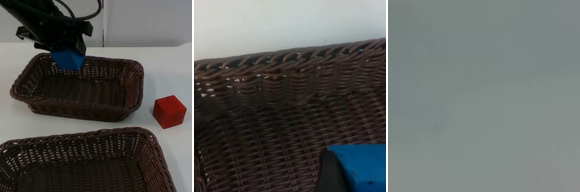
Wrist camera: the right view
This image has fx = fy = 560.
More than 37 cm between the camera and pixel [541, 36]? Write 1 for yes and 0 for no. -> 1
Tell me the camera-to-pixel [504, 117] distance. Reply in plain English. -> In this image, the depth of pixel [504, 117] is roughly 50.5 cm.
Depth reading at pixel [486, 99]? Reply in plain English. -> From the lens, pixel [486, 99] is about 51.8 cm away.
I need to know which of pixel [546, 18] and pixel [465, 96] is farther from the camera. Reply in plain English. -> When pixel [546, 18] and pixel [465, 96] are compared by camera distance, the farther is pixel [546, 18].
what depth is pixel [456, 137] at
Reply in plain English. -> From the lens, pixel [456, 137] is about 48.6 cm away.
